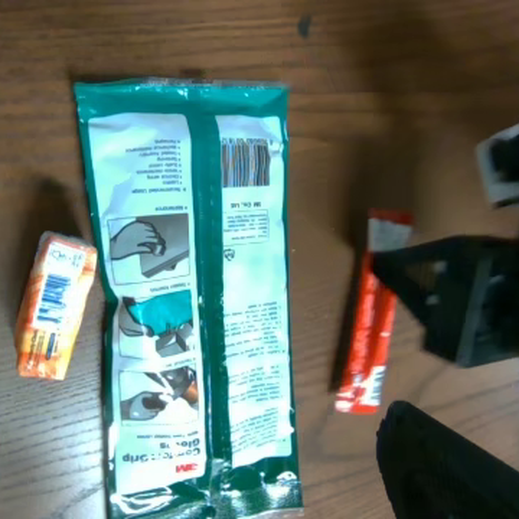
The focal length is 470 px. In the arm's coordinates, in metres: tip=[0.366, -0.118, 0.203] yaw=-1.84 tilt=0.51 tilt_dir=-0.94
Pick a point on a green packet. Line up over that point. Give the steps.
Green packet: pixel (183, 139)
Going straight down, the gripper lands at: (90, 303)
Offset right in the picture: about 0.059 m
Offset up in the picture: about 0.094 m
Picture right, in the arm's axes = (cos(yaw), sin(yaw)) = (cos(-1.84), sin(-1.84)) = (-0.266, -0.964)
Picture up, in the arm's axes = (-sin(yaw), cos(yaw)) = (0.964, -0.266)
Move = offset right * picture right + offset up * picture up = 0.059 * (-0.266, -0.964) + 0.094 * (0.964, -0.266) = (0.075, -0.082) m
Target = tip + move = (0.366, -0.118) + (0.075, -0.082) = (0.441, -0.200) m
Length of the move = sqrt(0.075^2 + (-0.082)^2) = 0.111 m
Lined up to begin with (within 0.02 m)? 0.111 >= 0.02, so no
